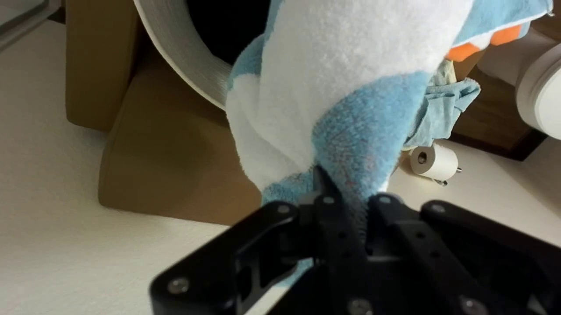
Query: how much behind the spot at <395, 70> is the spot at <507, 88>
a) 96.2 cm
b) 143.4 cm
Result: b) 143.4 cm
Query: ok so the spot at <181, 124> and the spot at <265, 208>, which one is further away from the camera in this shot
a) the spot at <181, 124>
b) the spot at <265, 208>
Result: a) the spot at <181, 124>
Query: Tell me the distance between the camera and the spot at <190, 142>.
a) 11.6 cm
b) 5.3 cm
c) 25.4 cm
d) 55.6 cm
Result: d) 55.6 cm
Query: the depth at the spot at <493, 117>?
a) 315.0 cm
b) 46.1 cm
c) 166.0 cm
d) 87.5 cm
Result: c) 166.0 cm
Query: Depth of the spot at <395, 18> from the viewer?
a) 7.5 cm
b) 13.2 cm
Result: b) 13.2 cm
